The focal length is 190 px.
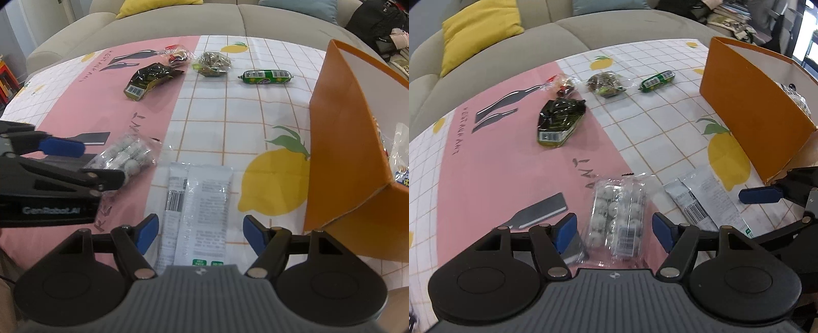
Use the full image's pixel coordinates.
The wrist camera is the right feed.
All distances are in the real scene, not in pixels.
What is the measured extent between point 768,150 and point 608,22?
2.421 ft

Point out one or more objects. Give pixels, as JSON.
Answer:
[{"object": "yellow cushion", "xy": [477, 28]}]

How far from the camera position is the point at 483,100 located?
342 mm

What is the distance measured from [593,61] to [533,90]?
0.520ft

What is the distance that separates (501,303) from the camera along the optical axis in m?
0.040

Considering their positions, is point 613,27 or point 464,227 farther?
point 613,27

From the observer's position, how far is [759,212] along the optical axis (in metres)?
0.180

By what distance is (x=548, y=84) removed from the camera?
11.47 inches

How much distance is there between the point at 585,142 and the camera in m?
0.248

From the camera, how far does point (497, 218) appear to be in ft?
0.626

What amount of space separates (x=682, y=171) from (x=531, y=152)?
0.199 metres

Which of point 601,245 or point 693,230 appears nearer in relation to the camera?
point 693,230

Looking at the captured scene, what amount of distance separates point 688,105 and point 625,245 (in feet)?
0.799

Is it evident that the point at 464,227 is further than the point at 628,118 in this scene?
No

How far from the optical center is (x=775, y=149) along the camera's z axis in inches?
6.68

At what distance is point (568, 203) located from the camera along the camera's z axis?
20.1cm

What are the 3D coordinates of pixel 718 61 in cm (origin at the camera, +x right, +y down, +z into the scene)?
(16.1, -17.1, 22.8)

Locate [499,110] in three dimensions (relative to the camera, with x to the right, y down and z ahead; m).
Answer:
(-0.221, -0.118, 0.308)
